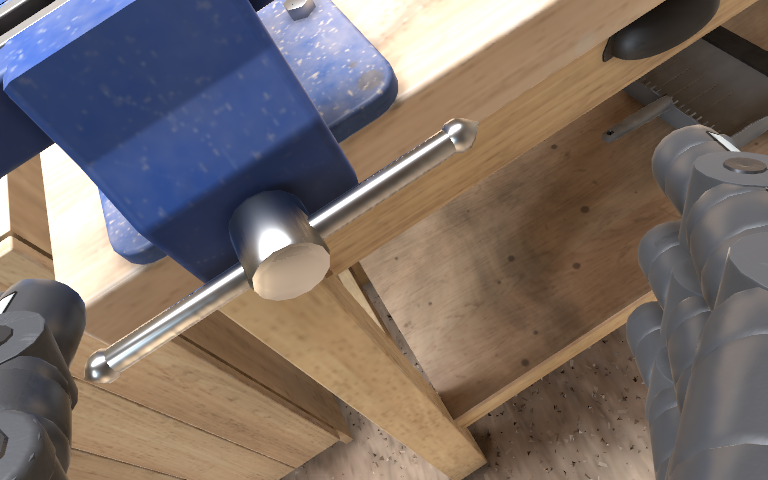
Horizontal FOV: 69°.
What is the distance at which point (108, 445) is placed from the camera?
2.389 ft

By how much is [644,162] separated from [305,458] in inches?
31.12

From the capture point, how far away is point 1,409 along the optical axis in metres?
0.092

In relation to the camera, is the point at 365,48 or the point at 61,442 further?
the point at 365,48

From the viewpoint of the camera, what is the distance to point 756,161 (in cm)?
9.9

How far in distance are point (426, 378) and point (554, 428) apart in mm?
261

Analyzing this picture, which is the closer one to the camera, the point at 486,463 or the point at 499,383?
the point at 499,383

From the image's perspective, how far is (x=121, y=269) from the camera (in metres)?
0.292

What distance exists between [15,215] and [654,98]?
0.940m

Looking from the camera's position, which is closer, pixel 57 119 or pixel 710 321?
pixel 710 321

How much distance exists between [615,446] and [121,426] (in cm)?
78.0

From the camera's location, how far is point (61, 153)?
14.52 inches

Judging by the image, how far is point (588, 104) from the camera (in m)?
0.454

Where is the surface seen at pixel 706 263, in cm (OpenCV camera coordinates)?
(4.9, 0.4, 8.5)

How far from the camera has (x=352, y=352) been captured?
20.97 inches

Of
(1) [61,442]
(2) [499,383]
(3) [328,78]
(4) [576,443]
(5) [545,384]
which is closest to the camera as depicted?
(1) [61,442]

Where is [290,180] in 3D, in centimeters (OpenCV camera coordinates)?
(-3.4, -2.2, 20.6)

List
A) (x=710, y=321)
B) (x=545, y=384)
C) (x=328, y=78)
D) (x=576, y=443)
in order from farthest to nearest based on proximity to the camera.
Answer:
(x=545, y=384)
(x=576, y=443)
(x=328, y=78)
(x=710, y=321)

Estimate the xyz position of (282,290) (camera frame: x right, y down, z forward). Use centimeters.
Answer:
(-3.5, 1.8, 19.7)

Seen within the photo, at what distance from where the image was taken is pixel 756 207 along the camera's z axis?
0.085m

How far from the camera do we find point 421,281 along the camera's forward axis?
3.180 feet

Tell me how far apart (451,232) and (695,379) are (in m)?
0.942

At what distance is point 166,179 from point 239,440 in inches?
30.59
